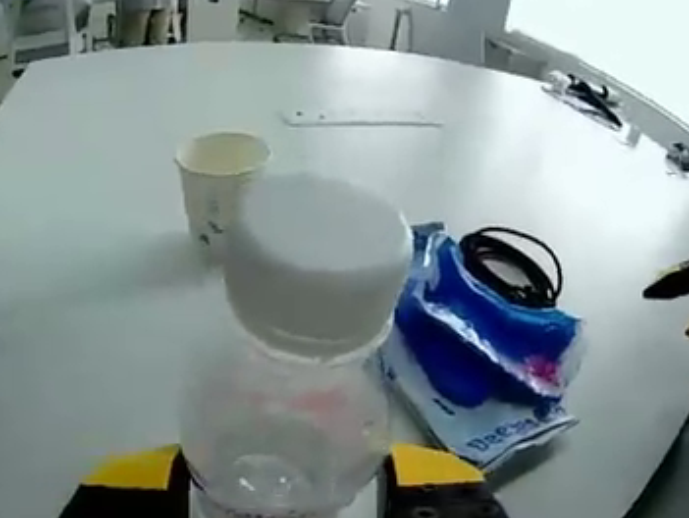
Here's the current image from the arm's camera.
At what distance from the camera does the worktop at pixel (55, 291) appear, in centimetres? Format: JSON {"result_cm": 24.7}
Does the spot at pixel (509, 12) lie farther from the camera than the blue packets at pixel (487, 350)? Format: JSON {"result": true}
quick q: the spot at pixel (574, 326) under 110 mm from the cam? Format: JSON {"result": false}
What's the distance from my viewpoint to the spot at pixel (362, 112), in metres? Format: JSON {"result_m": 0.637}
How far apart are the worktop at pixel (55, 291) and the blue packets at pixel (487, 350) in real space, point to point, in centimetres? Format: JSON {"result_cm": 30.4}
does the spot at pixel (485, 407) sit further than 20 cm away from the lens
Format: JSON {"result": true}
